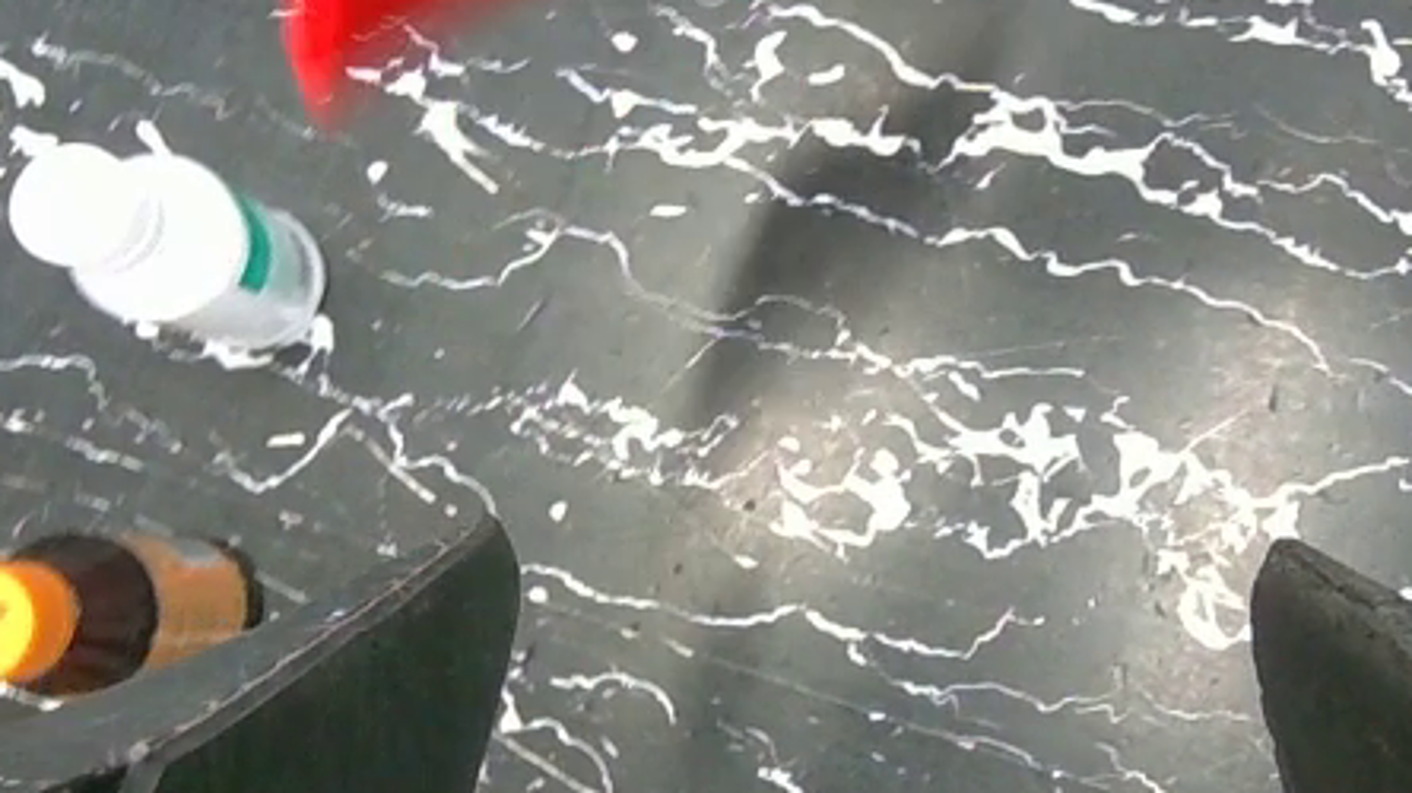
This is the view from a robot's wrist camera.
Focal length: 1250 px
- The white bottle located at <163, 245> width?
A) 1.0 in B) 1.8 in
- B
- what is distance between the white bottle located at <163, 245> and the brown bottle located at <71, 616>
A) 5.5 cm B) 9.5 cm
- B
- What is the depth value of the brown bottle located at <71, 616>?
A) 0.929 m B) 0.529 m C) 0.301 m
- C
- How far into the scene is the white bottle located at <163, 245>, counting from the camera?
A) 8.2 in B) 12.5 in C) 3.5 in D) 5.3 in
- B
